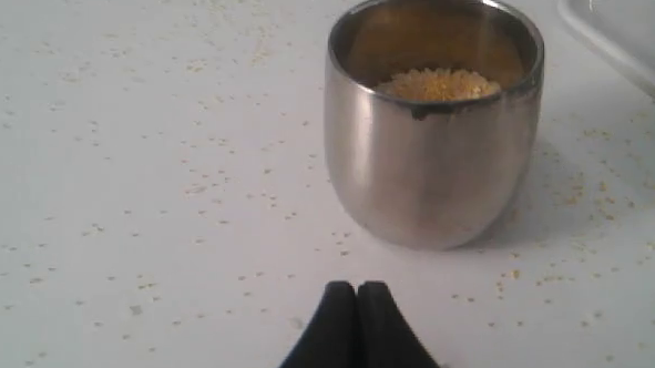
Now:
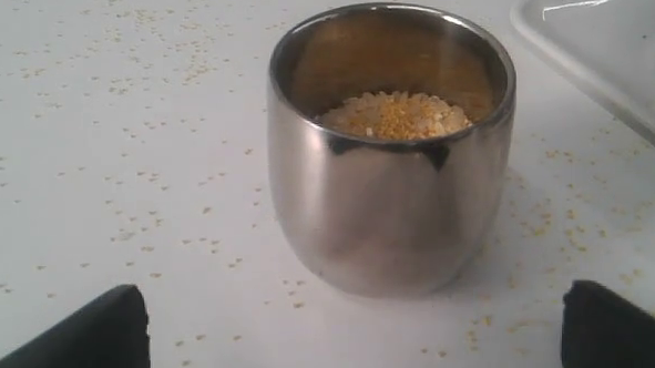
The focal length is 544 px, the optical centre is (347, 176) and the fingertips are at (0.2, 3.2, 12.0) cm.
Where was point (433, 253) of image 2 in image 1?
[465, 207]
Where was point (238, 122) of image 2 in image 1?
[298, 98]
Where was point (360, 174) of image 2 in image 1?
[402, 132]
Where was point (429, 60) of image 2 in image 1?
[469, 40]
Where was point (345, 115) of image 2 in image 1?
[393, 88]
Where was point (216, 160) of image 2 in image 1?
[277, 129]
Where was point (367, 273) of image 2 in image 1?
[407, 224]
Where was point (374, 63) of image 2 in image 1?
[420, 43]
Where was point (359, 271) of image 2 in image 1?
[400, 222]
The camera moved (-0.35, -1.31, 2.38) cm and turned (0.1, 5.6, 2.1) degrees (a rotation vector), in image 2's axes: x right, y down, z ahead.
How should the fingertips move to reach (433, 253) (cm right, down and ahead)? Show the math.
In image 1: (465, 207)
Lens distortion: small
Corrected for the turn = (465, 207) rotated by (-0.1, -5.6, -2.1) degrees = (411, 204)
Disparity in y = 204 - 253 = -49 px
Pixels from centre = 204 - 176 = 28 px
Depth = (focal length * move down - pixels from centre * move ahead) / disparity = (544 * (-1.31) - 28 * 2.38) / (-49) = (-712.64 - 66.64) / (-49) = -779.28 / (-49) = 15.9 cm
Right of the camera = (x - centre x) * depth / focal length = (433 - 347) * 15.9 / 544 = 2.5 cm
Down from the camera = (y - centre y) * depth / focal length = (253 - 176) * 15.9 / 544 = 2.3 cm
Offset = (right, down, depth) - fingertips = (2.5, 2.3, 15.9) - (0.2, 3.2, 12.0) = (2.3, -0.9, 3.9) cm
If I closed now, would that point be between the fingertips? no
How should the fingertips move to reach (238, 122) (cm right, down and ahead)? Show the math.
In image 1: (298, 98)
Lens distortion: small
Corrected for the turn = (298, 98) rotated by (-0.1, -5.6, -2.1) degrees = (241, 101)
Disparity in y = 101 - 122 = -21 px
Pixels from centre = 101 - 176 = -75 px
Depth = (focal length * move down - pixels from centre * move ahead) / disparity = (544 * (-1.31) - (-75) * 2.38) / (-21) = (-712.64 - (-178.5)) / (-21) = -534.14 / (-21) = 25.4 cm
Right of the camera = (x - centre x) * depth / focal length = (238 - 347) * 25.4 / 544 = -5.1 cm
Down from the camera = (y - centre y) * depth / focal length = (122 - 176) * 25.4 / 544 = -2.5 cm
Offset = (right, down, depth) - fingertips = (-5.1, -2.5, 25.4) - (0.2, 3.2, 12.0) = (-5.3, -5.7, 13.4) cm
If I closed now, would that point be between the fingertips? no
